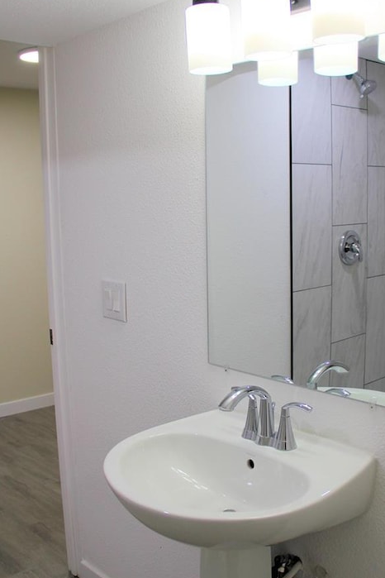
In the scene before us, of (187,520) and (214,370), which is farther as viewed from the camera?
(214,370)

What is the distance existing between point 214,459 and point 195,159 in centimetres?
86

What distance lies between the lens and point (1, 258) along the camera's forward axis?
448 cm

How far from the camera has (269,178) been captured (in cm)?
175

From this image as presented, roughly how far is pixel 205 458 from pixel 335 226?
2.30ft

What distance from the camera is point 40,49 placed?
98.0 inches

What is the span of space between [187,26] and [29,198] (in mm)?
3125

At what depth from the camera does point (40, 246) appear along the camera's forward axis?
4639 mm

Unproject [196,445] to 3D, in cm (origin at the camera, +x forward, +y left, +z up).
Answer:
(176, -1, -42)

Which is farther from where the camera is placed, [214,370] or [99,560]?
[99,560]

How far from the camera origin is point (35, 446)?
4.04 metres

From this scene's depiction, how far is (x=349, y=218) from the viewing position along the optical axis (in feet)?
5.12

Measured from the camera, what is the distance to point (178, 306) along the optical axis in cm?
207

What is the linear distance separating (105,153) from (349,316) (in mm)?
1119

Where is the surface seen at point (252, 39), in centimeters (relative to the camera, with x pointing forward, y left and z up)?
(148, -14, 57)

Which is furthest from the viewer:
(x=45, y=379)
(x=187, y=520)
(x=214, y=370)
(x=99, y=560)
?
(x=45, y=379)

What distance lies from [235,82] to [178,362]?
2.88 ft

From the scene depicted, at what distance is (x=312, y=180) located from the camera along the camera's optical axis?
1640 millimetres

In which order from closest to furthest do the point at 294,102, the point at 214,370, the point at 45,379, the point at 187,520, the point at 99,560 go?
the point at 187,520
the point at 294,102
the point at 214,370
the point at 99,560
the point at 45,379

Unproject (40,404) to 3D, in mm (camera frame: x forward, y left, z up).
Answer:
(4762, 1098, -839)

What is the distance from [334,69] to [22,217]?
133 inches

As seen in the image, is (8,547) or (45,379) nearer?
(8,547)

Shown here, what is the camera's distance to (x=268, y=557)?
61.7 inches
